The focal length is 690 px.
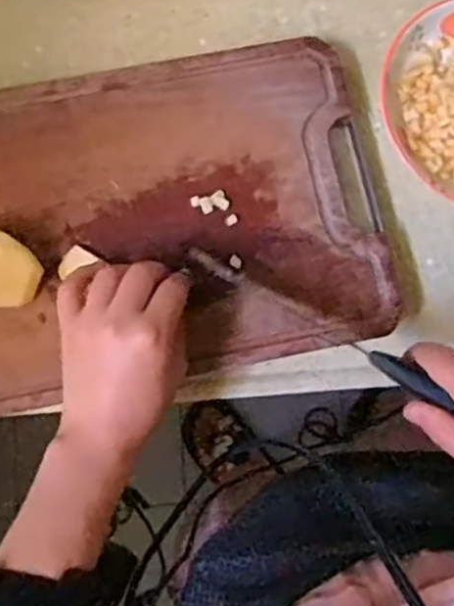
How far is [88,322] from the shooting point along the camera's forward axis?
44.5 cm

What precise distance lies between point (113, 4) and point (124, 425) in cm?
34.1

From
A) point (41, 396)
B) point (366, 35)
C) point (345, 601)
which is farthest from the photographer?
point (366, 35)

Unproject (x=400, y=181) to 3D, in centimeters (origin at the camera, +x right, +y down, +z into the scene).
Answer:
(13.8, -9.7, 53.9)

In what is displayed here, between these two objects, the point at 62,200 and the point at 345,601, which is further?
the point at 62,200

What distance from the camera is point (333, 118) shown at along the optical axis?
526 mm

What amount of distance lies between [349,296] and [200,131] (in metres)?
0.166

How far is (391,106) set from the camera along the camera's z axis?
1.737 feet

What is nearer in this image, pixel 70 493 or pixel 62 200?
pixel 70 493

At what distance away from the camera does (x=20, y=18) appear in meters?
0.543

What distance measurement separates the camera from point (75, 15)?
54.3 cm

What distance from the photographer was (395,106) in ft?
1.739

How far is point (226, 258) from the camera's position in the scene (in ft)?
1.659

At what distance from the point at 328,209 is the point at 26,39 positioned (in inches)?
11.27

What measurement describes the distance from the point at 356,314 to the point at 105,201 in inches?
7.94

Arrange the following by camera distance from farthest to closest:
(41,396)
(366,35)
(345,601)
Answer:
(366,35), (41,396), (345,601)

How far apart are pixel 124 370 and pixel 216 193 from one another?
15.5 centimetres

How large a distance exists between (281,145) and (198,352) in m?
0.167

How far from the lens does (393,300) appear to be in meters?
0.508

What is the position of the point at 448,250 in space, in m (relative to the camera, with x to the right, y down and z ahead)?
(0.172, -0.043, 0.537)

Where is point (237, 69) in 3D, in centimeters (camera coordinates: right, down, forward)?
(0.8, -18.3, 51.6)

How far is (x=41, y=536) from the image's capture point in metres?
0.404

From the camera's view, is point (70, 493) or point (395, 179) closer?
point (70, 493)
